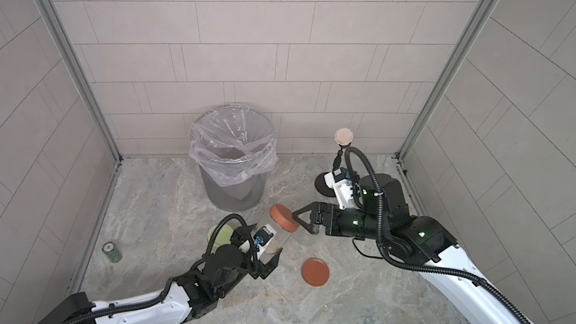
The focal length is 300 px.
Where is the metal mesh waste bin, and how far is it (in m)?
(217, 194), 1.073 m
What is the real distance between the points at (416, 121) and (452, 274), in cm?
84.4
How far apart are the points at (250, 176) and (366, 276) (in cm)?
46.5
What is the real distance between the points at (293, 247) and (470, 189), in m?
0.563
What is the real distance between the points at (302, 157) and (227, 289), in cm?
72.6
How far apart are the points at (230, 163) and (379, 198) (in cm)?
42.9
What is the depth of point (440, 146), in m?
1.033
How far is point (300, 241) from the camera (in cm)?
98.4
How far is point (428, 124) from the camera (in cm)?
110.7
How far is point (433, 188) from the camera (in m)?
1.067
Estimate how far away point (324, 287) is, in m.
0.882
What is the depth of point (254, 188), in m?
1.092
